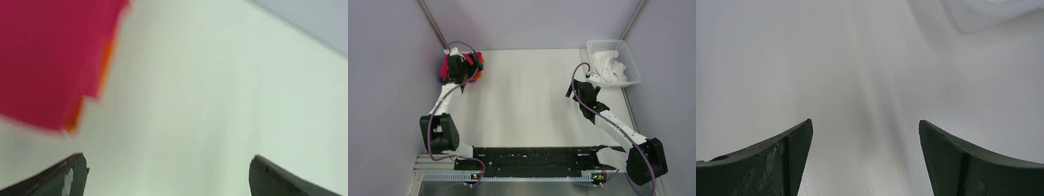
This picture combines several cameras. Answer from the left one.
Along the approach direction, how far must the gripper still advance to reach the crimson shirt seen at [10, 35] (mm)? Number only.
123
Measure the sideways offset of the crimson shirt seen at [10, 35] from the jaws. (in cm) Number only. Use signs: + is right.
-12.9
